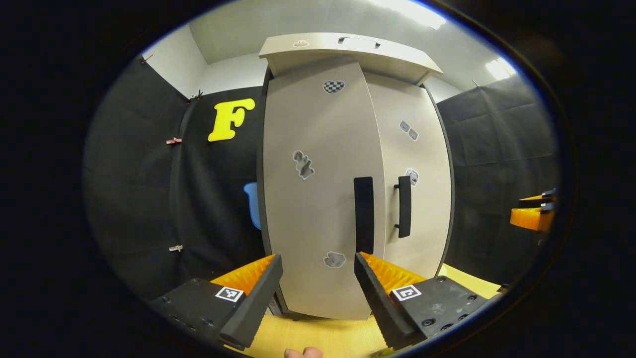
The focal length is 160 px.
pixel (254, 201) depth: 793mm.
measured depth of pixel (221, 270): 697mm.
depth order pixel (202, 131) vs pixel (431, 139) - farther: Pixel (202, 131).
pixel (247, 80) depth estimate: 863mm.
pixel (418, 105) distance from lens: 332mm.
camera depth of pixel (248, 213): 781mm.
